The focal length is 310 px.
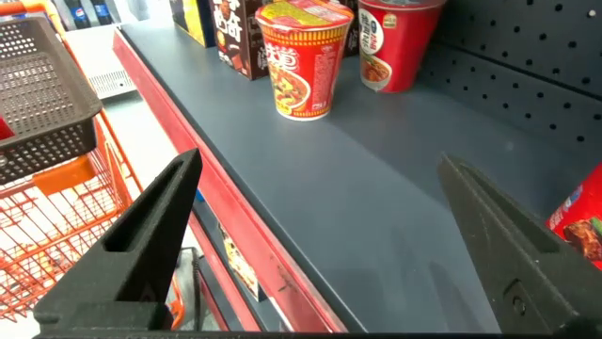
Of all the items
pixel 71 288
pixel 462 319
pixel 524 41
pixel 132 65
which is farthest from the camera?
pixel 132 65

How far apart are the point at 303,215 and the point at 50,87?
514mm

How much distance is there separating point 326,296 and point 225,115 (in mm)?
245

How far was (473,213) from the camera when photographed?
0.326 feet

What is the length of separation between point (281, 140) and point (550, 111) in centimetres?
28.5

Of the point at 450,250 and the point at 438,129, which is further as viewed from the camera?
the point at 438,129

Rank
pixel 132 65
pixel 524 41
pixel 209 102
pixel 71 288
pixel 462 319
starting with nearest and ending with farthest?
pixel 71 288
pixel 462 319
pixel 524 41
pixel 209 102
pixel 132 65

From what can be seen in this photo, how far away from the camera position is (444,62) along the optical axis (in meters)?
0.400

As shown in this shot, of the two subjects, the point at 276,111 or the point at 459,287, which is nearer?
the point at 459,287

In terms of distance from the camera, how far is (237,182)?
12.14 inches

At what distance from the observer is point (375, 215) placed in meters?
0.272

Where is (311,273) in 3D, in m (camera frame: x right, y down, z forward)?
(0.008, 0.079, 0.236)

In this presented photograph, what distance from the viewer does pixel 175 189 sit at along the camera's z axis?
0.320ft

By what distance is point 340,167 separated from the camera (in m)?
0.313

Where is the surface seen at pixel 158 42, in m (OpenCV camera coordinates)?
(-0.240, -0.214, 0.521)

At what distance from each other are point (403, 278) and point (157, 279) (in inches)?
7.65

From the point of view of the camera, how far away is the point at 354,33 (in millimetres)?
461

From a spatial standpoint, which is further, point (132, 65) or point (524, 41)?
point (132, 65)

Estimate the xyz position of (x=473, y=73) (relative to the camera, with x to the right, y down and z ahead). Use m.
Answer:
(0.209, -0.116, 0.375)

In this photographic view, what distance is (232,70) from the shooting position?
0.452 metres

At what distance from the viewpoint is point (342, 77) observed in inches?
17.08

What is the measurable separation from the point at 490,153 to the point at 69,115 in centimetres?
56.3

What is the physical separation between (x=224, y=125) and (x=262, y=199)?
4.79 inches
